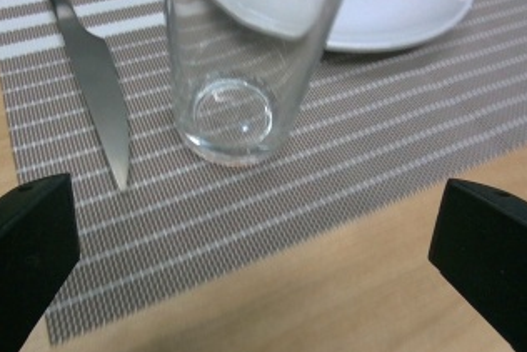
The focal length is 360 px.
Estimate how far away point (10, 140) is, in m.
0.169
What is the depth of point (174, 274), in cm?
14.2
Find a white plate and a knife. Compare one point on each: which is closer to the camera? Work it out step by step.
White plate: at (401, 10), depth ~ 22.9 cm
Knife: at (85, 47), depth ~ 20.0 cm
Comparison: 20.0 < 22.9
Closer to the camera: knife
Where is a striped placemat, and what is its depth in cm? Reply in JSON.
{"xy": [412, 114], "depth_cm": 19.3}
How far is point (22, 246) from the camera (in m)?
0.068
